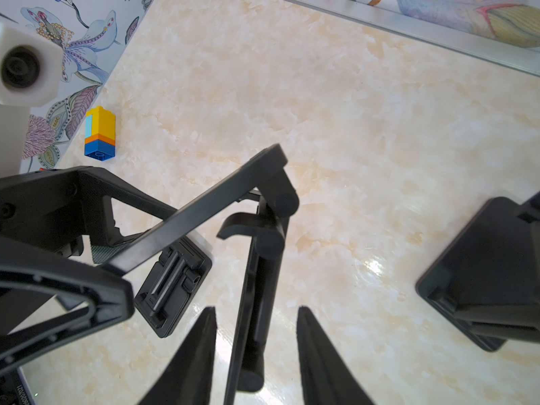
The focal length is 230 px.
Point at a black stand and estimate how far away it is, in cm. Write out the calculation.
Position in the image: (507, 281)
Edge pixels: (501, 197), (504, 342)
Span in pixels = sqrt((504 - 501)^2 + (342 - 197)^2) = 145 px
True span ≈ 11.6 cm
Distance = focal length * true span / span in pixels = 230 * 11.6 / 145 = 18.4 cm
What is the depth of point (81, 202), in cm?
14.8
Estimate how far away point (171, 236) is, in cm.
8.6
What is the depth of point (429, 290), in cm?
21.6
